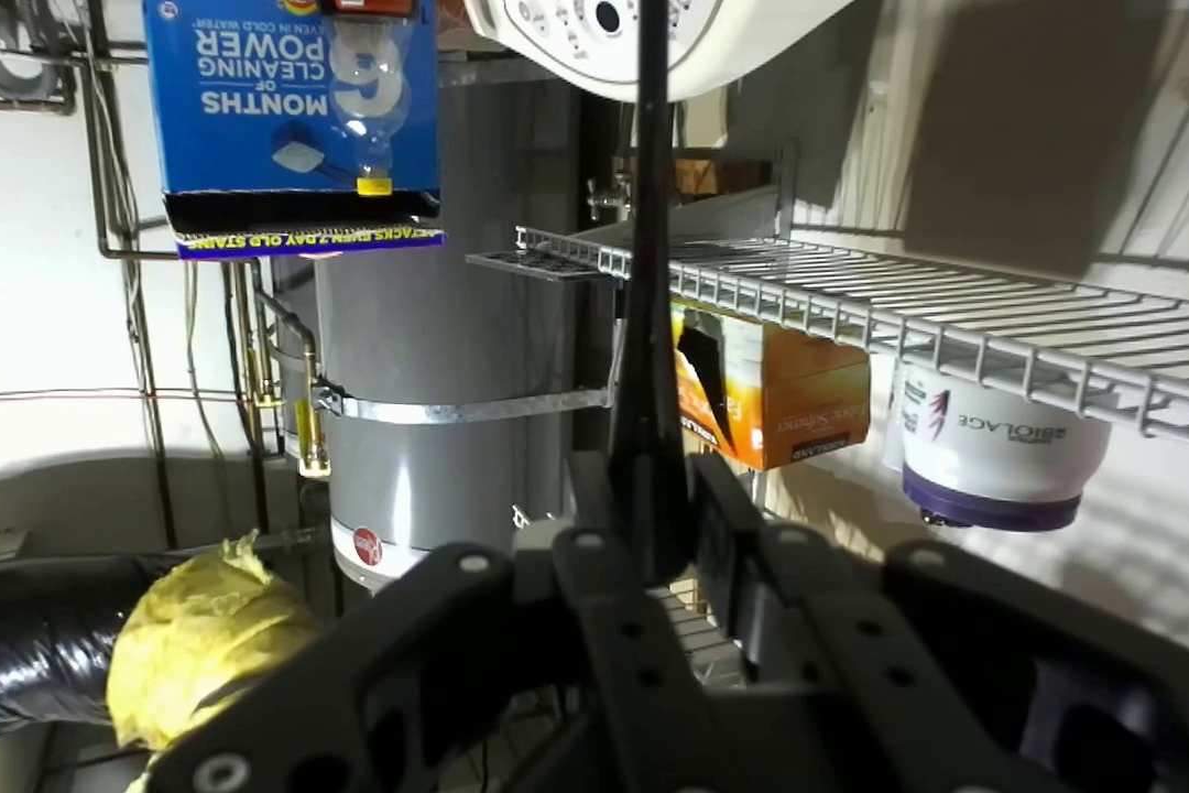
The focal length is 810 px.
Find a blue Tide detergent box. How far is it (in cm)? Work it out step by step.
Location: (292, 78)
Opposite edges: (158, 130), (436, 120)
Size in pixels = √((436 - 158)² + (130 - 120)²) = 278 px
Real size ≈ 28.8 cm
Depth = focal length × real size / size in pixels = 810 × 28.8 / 278 = 83.9 cm
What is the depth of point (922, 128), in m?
0.812
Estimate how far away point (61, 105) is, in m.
2.127
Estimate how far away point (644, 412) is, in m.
0.162
